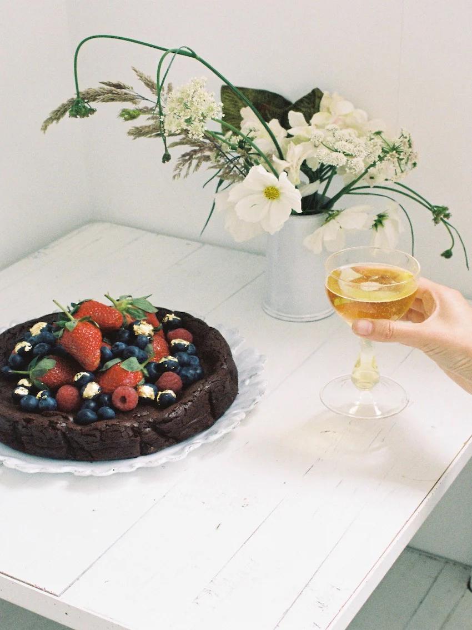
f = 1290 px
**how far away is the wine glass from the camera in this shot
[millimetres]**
1030 mm

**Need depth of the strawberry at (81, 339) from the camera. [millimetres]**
1061 mm

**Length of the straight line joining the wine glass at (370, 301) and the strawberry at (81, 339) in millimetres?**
238 mm

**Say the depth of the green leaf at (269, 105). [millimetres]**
1294 mm

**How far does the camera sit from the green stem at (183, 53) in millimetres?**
1119 mm

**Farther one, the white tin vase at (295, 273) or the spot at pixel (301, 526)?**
The white tin vase at (295, 273)

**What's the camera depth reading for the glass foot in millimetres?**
1117 mm

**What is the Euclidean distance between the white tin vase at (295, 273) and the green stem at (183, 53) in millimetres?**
243 mm

